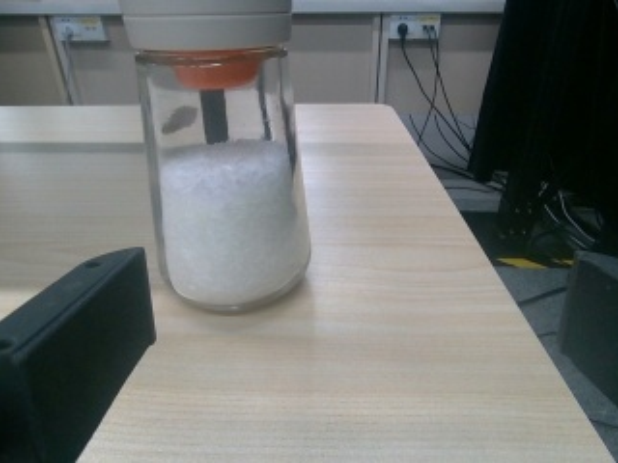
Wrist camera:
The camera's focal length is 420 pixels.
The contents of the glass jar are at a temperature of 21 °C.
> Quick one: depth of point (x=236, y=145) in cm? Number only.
15.8
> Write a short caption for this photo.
Glass jar on a wooden table
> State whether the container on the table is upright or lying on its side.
It is standing upright.
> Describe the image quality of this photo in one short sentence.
The image is a little soft and grainy, with fairly even indoor lighting.
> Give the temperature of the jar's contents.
21 °C
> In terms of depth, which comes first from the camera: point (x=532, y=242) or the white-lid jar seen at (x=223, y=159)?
white-lid jar seen at (x=223, y=159)
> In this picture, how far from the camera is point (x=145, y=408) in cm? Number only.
15.0
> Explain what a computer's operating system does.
It manages the computer's hardware and lets other programs run on it.
